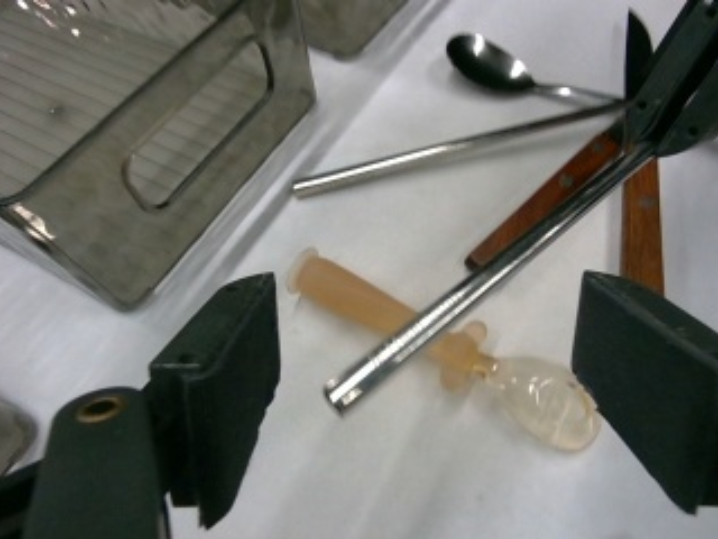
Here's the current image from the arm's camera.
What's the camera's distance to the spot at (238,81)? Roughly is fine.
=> Approximately 0.28 m
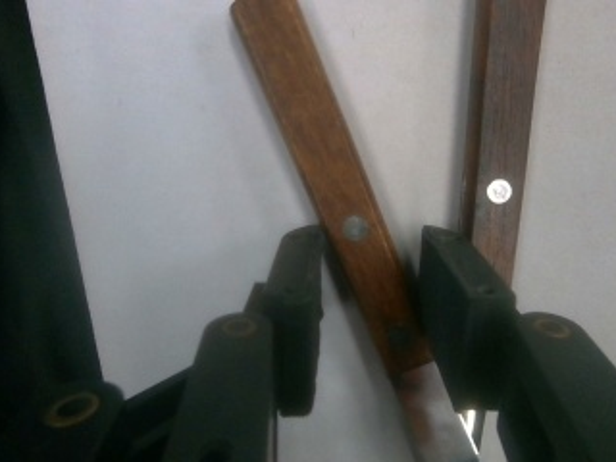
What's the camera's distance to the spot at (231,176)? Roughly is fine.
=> Approximately 0.11 m
